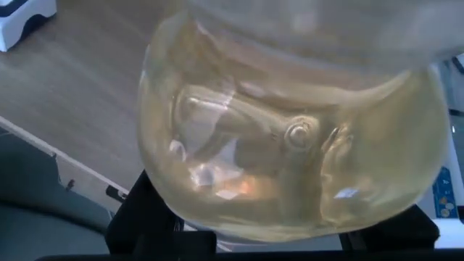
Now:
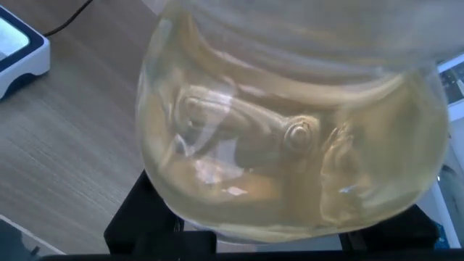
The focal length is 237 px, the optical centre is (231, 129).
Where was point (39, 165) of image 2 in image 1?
[62, 101]
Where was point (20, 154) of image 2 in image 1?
[44, 91]
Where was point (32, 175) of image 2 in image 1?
[57, 109]
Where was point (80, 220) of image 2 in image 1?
[102, 147]
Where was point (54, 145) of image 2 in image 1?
[72, 84]
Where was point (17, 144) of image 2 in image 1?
[40, 82]
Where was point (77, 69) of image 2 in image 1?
[82, 14]
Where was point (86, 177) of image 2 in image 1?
[103, 112]
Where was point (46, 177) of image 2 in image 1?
[69, 111]
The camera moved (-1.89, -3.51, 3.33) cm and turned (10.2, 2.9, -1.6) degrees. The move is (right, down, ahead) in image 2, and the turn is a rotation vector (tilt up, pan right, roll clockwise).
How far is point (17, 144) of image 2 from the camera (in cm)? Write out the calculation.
In image 1: (40, 82)
Lens distortion: small
Without the rotation = (40, 82) rotated by (-10.2, -2.9, 1.6) degrees = (25, 118)
Parallax in y = 118 - 144 = -26 px
Pixels from centre = 118 - 129 = -11 px
Depth = (focal length * move down - pixels from centre * move ahead) / parallax = (237 * (-3.51) - (-11) * 3.33) / (-26) = (-831.87 - (-36.63)) / (-26) = -795.24 / (-26) = 30.6 cm
